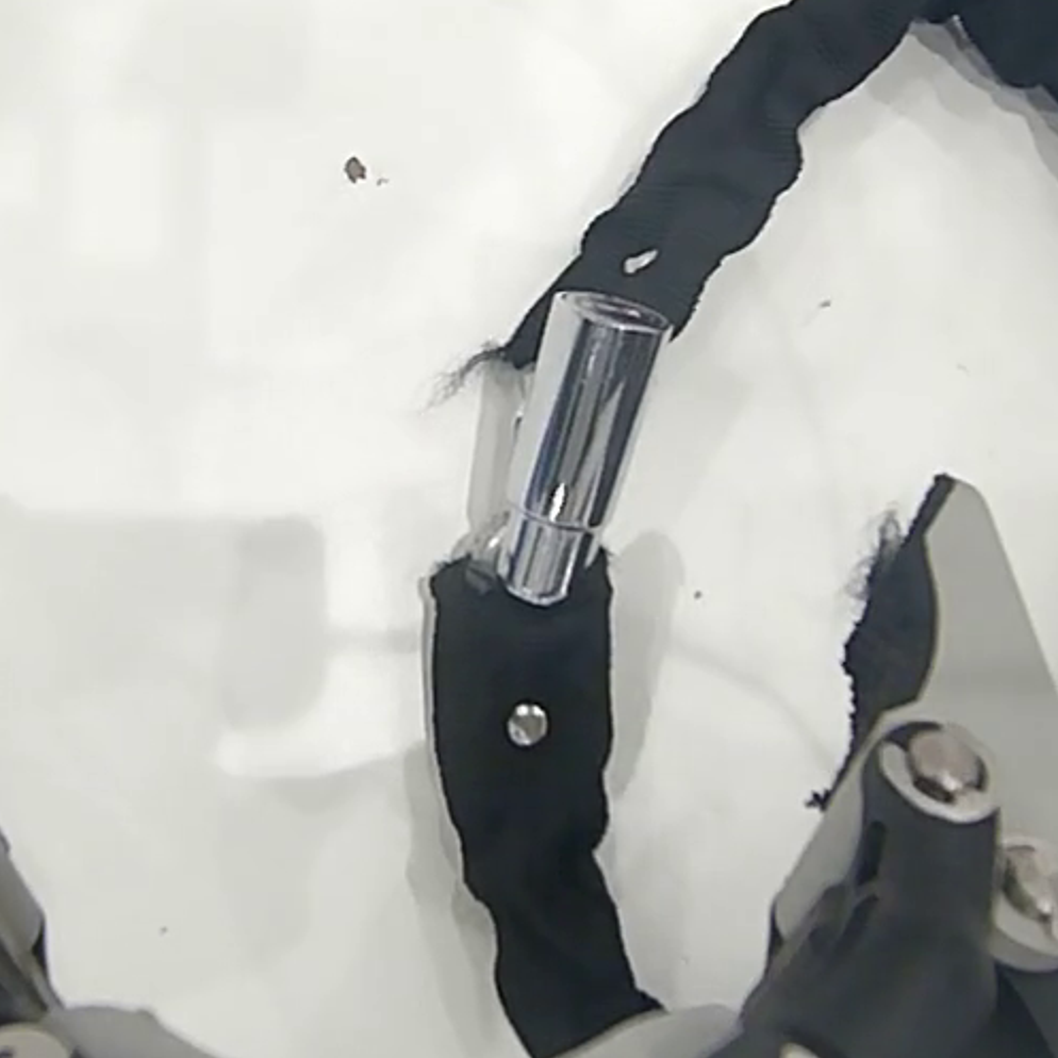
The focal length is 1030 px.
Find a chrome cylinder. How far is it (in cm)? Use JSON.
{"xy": [592, 371], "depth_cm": 15.5}
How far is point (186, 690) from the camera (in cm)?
18.4
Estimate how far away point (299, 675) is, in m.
0.186
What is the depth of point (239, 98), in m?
0.203
